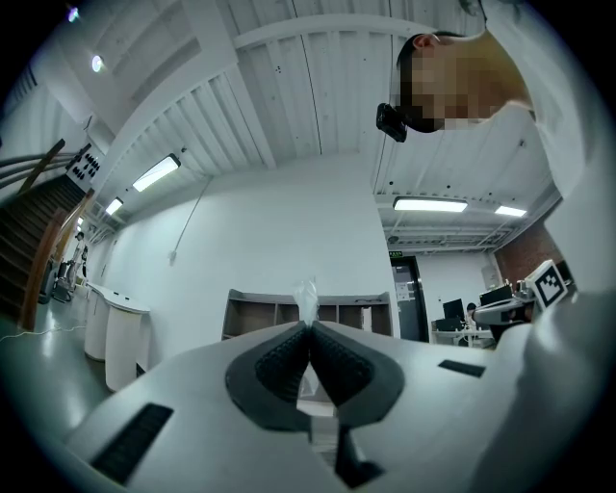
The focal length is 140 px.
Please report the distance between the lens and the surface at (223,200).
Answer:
About 1411 millimetres.
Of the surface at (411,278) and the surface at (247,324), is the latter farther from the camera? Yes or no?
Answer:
No.
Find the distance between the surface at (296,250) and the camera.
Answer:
About 980 millimetres.
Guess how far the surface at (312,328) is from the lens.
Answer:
About 101 millimetres.
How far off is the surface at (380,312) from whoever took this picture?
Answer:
About 689 millimetres.
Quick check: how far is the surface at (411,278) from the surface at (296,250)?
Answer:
About 3507 millimetres.
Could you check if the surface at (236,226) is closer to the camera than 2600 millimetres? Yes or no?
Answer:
Yes.
